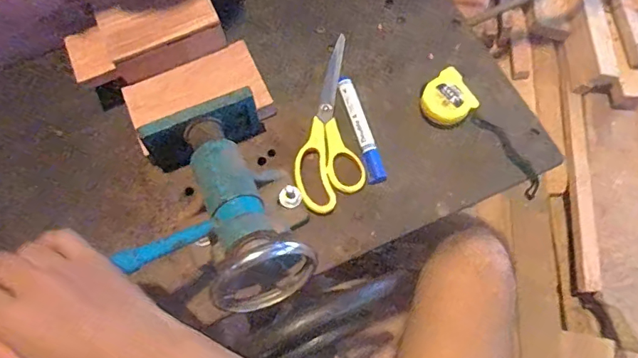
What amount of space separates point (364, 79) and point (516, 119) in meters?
0.19

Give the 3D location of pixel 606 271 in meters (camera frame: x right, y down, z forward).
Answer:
(0.622, 0.200, 1.029)

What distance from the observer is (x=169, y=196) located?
0.53 metres

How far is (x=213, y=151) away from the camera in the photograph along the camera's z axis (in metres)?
0.44

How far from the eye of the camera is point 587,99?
1.19 metres

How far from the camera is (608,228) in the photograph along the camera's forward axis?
3.474 feet

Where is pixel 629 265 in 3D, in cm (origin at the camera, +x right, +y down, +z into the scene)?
(67.9, 18.9, 104.2)

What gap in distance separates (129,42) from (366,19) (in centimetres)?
29.5

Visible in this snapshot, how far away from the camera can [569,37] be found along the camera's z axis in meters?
1.23

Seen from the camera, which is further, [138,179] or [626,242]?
[626,242]

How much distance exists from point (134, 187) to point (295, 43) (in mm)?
269

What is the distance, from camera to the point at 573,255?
1065 mm

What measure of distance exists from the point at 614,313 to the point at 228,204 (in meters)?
0.96

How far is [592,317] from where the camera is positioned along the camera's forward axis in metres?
1.04

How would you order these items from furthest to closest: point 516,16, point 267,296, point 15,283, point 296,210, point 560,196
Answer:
point 516,16, point 560,196, point 296,210, point 267,296, point 15,283

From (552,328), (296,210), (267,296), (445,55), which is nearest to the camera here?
(267,296)

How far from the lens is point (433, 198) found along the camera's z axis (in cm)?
51.8

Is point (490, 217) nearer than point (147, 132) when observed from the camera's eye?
No

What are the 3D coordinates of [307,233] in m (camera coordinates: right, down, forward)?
(-0.012, 0.058, 0.497)

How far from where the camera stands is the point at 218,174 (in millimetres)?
434

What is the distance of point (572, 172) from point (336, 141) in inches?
31.86

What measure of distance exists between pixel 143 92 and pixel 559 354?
3.116 feet

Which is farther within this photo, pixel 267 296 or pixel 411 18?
pixel 411 18
